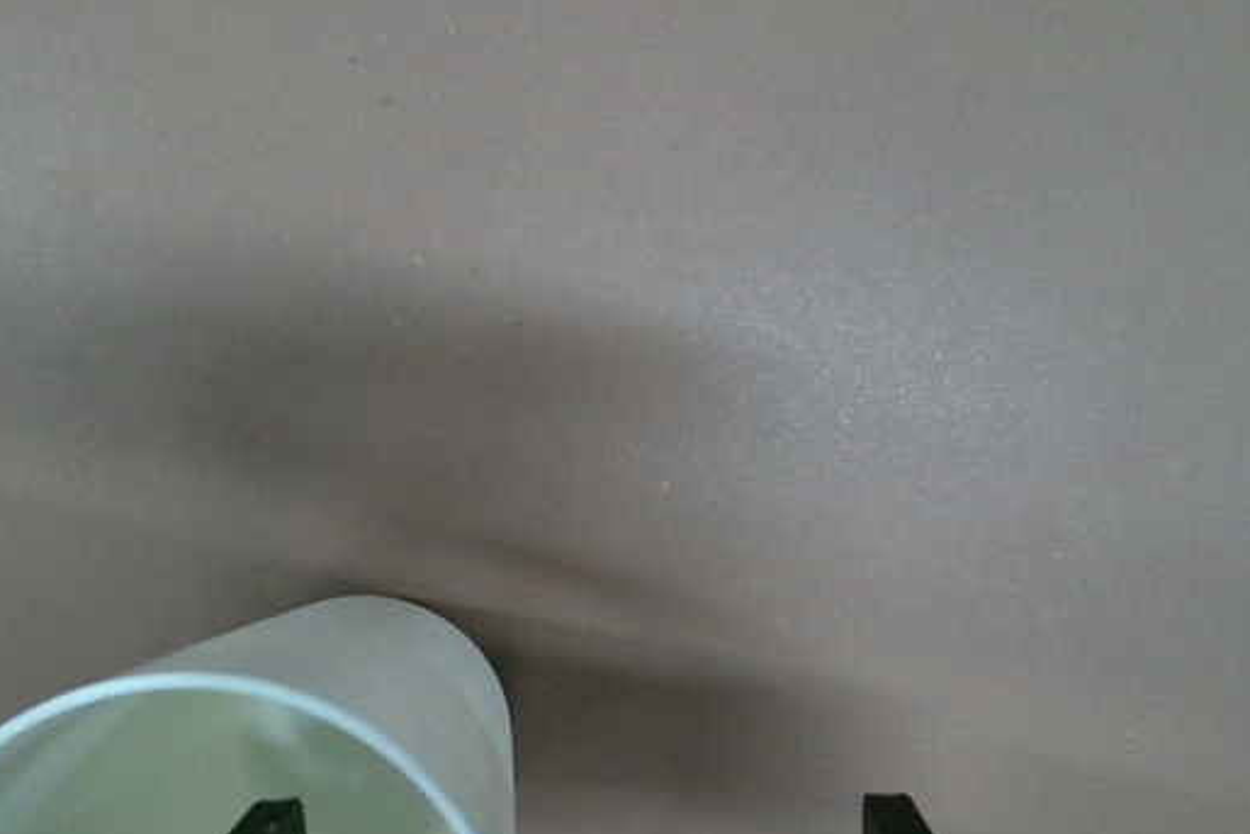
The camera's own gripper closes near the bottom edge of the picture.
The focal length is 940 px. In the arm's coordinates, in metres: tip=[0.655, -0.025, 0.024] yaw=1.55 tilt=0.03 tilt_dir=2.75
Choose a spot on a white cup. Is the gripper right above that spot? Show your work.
White cup: pixel (356, 706)
Spot straight below the gripper: (589, 745)
Offset right in the picture ≈ -0.024 m
Offset up in the picture ≈ 0.036 m
Picture right, in the arm's axes = (cos(yaw), sin(yaw)) = (cos(1.55), sin(1.55)) = (0.021, 1.000)
Picture up, in the arm's axes = (-sin(yaw), cos(yaw)) = (-1.000, 0.021)
Move = offset right × picture right + offset up × picture up = -0.024 × (0.021, 1.000) + 0.036 × (-1.000, 0.021) = (-0.037, -0.023) m
New position = tip + move = (0.655, -0.025) + (-0.037, -0.023) = (0.618, -0.048) m
Length of the move = √((-0.037)² + (-0.023)²) = 0.044 m
Lined up (within 0.02 m)? 0.044 ≥ 0.02, so no
